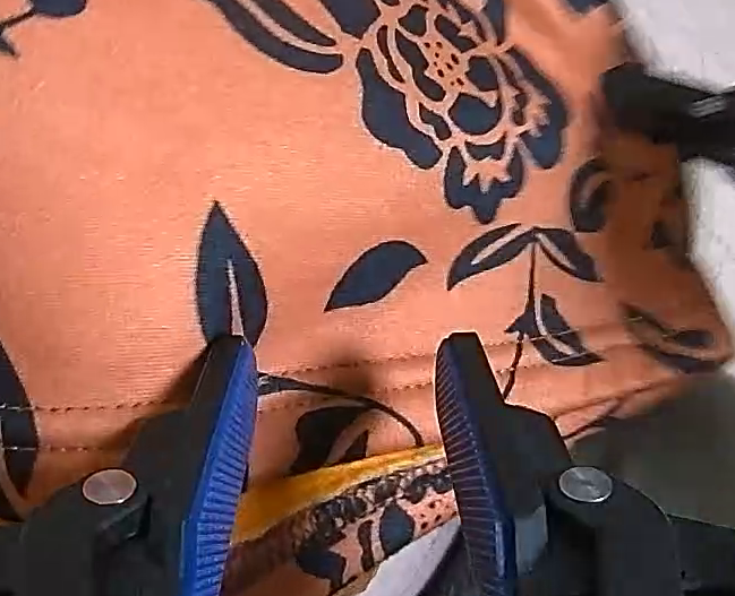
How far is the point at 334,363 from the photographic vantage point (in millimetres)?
131

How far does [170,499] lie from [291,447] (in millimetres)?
45

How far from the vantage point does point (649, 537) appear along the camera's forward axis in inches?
2.81

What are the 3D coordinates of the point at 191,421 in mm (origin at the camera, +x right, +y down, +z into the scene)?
(-24, 17, 94)

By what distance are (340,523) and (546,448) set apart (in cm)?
4.4

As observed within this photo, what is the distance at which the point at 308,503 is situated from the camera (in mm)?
118

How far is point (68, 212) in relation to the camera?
0.339 ft

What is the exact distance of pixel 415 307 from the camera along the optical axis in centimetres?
14.2

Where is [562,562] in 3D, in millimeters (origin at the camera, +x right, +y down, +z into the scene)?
(22, 31, 74)

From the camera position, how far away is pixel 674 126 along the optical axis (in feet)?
0.60

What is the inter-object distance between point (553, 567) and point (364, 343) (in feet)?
0.23

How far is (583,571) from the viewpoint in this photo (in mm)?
72

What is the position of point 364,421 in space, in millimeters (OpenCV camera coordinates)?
(-1, 23, 130)

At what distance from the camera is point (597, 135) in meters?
0.18

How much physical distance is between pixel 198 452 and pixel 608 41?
6.85 inches

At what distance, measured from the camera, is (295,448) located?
12.5 centimetres

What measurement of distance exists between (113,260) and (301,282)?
35mm
